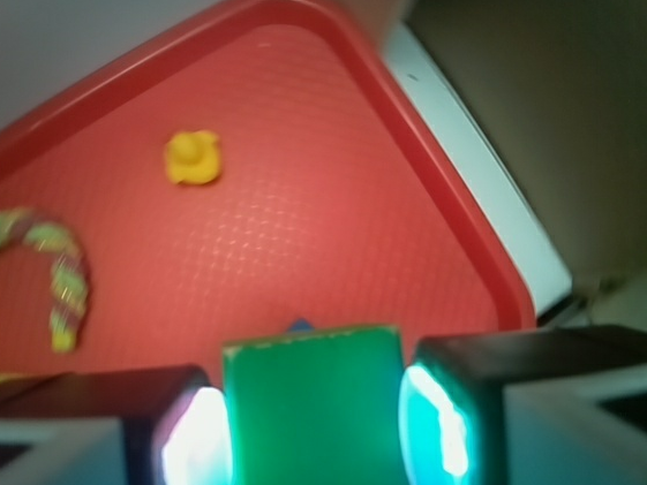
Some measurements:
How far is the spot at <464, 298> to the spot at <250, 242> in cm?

14.2 cm

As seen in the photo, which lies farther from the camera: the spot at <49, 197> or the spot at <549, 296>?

the spot at <549, 296>

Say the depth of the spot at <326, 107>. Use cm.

24.9 cm

